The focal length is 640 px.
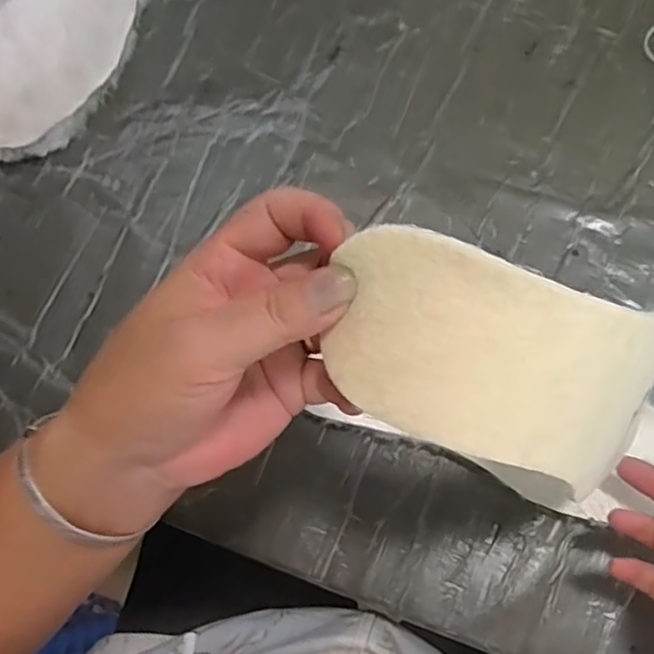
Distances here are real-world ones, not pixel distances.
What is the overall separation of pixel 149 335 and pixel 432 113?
0.36 m

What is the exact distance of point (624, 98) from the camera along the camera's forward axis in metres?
0.49

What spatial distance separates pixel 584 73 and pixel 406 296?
15.03 inches

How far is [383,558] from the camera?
40.7 cm

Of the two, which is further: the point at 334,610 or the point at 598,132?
the point at 598,132

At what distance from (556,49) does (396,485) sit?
14.08 inches

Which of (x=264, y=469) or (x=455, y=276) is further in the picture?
(x=264, y=469)

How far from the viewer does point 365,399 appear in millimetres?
222

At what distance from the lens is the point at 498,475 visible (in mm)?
400

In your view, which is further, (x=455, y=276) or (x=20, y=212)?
(x=20, y=212)

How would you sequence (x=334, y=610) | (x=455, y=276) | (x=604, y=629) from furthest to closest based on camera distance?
(x=334, y=610)
(x=604, y=629)
(x=455, y=276)

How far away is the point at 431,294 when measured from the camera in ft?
0.69

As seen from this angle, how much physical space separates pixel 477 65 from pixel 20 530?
452 millimetres

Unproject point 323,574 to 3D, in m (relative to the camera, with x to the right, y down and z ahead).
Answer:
(-0.002, 0.165, 0.410)

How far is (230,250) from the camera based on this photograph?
0.25 m

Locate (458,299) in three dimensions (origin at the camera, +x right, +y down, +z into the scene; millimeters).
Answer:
(44, -8, 210)

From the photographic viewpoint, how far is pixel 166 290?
243 mm

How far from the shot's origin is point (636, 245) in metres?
0.45

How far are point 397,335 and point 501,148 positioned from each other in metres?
0.33

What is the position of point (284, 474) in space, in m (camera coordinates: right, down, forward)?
(-0.028, 0.102, 0.434)

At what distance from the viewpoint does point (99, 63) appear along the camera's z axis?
551mm

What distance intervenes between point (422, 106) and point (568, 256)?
0.16 metres

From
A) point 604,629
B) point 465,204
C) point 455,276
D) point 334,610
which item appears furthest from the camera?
point 465,204
